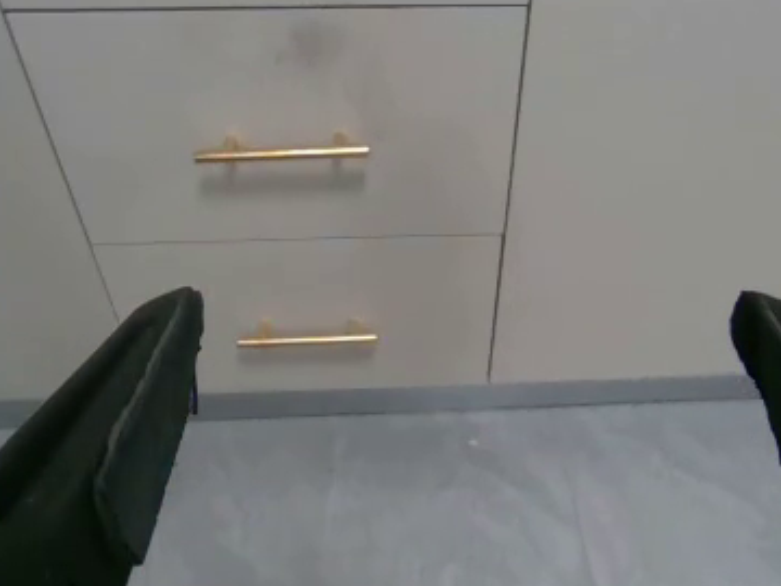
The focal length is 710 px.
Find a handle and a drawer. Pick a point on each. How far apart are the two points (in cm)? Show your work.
Handle: at (343, 150), depth ≈ 65.8 cm
Drawer: at (159, 81), depth ≈ 60.6 cm
Offset across the image ≈ 16.0 cm
Depth offset = 65.8 − 60.6 = 5.2 cm
Straight-line distance = √(offset across the image² + depth offset²) = √(16.0² + 5.2²) = 16.8 cm
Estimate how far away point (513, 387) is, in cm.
95.4
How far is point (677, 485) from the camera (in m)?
0.895
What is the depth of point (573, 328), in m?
0.876
